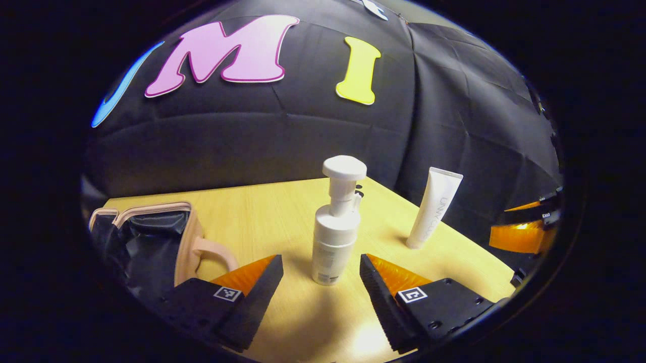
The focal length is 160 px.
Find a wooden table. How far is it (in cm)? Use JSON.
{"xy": [262, 211], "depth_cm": 34.0}
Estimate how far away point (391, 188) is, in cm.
73.6
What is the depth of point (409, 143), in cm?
63.1
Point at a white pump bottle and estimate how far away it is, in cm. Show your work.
Position in the image: (337, 224)
Edges: (315, 218), (359, 223)
Span in pixels = sqrt((359 - 315)^2 + (223 - 218)^2) = 44 px
True span ≈ 3.8 cm
Depth = focal length * true span / span in pixels = 160 * 3.8 / 44 = 13.8 cm
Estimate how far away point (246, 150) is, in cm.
37.2
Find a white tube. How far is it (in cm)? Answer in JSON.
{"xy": [434, 207], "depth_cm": 20.4}
